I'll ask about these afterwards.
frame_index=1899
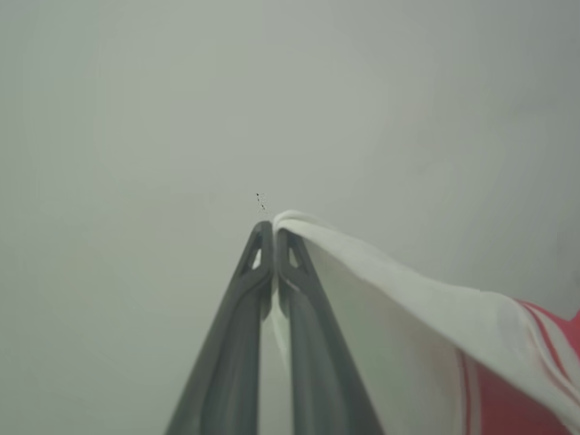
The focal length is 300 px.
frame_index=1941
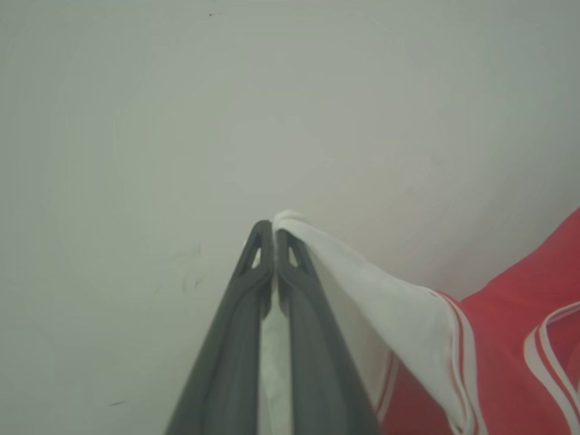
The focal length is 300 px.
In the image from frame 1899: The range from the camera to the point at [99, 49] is 31.9 cm.
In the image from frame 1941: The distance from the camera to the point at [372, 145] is 32.3 cm.
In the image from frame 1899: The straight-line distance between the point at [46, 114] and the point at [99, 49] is 9.5 cm.
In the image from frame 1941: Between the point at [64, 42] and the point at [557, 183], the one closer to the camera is the point at [64, 42].
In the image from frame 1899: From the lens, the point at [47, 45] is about 30.9 cm away.
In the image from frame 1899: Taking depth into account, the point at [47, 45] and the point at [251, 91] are 23.4 cm apart.
